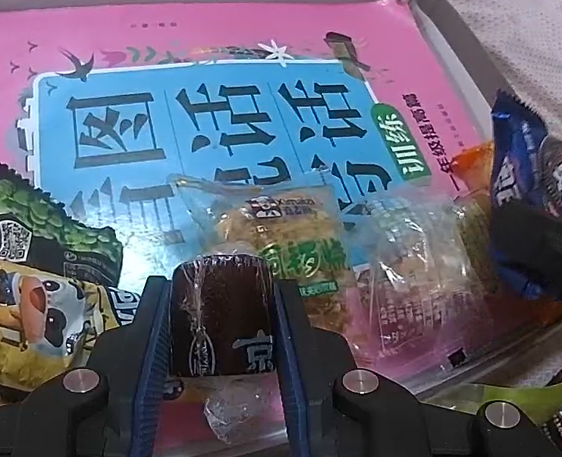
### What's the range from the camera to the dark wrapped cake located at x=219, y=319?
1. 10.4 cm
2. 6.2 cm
1.

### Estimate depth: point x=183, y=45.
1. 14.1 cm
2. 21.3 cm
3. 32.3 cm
2.

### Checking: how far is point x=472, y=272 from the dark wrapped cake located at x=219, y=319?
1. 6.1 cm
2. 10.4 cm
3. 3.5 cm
2.

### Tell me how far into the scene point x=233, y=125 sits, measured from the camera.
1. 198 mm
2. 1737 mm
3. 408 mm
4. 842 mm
1.

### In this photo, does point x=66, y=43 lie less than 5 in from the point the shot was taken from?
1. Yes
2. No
2.

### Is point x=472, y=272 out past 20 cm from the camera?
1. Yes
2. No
2.

